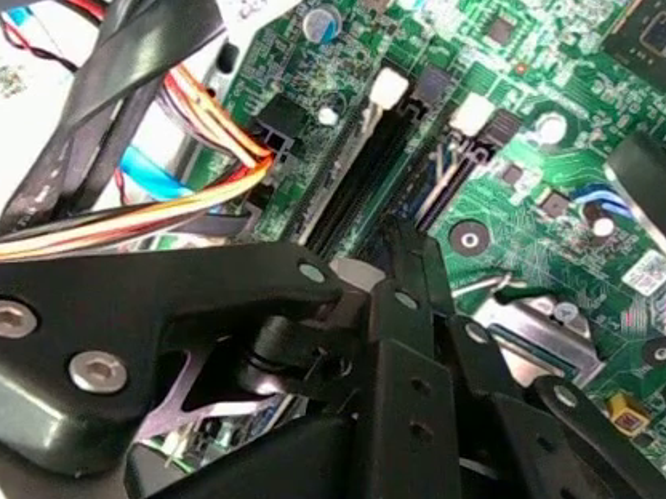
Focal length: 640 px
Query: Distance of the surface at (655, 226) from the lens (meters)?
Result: The depth is 0.114 meters.
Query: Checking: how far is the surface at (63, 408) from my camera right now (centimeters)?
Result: It's roughly 6.8 centimeters from the lens.
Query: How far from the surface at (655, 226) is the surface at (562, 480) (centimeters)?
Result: About 5.3 centimeters apart.
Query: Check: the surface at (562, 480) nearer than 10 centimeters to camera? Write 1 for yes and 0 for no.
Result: 1
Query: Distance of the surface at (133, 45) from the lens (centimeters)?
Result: I'd say 10.5 centimeters.
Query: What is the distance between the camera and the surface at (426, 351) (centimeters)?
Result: 11.1 centimeters.
